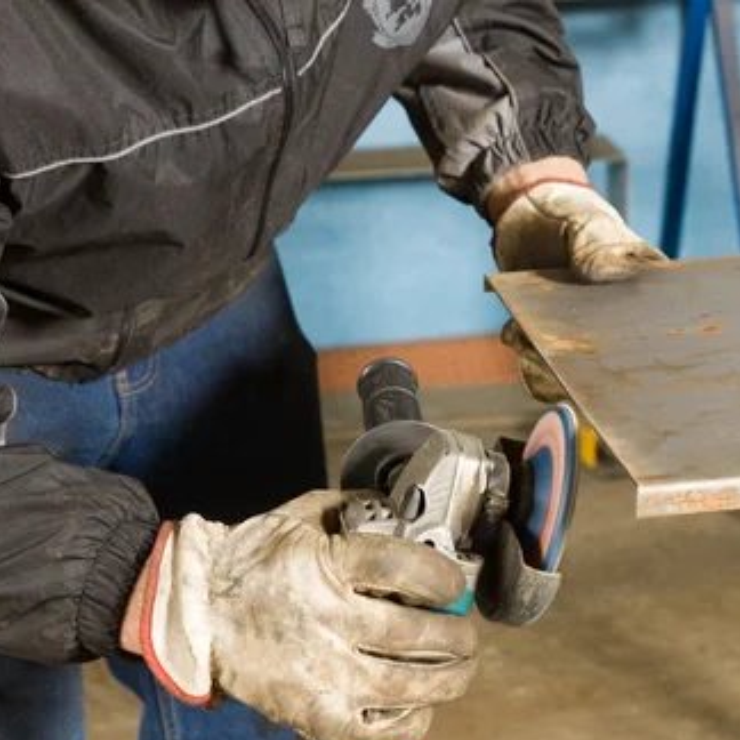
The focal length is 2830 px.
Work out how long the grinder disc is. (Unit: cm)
About 11 cm, I think.
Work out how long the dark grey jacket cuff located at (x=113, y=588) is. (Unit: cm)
Looks like 9 cm.
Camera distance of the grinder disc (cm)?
Roughly 191 cm from the viewpoint.
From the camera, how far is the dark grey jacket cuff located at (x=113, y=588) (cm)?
Its depth is about 189 cm.
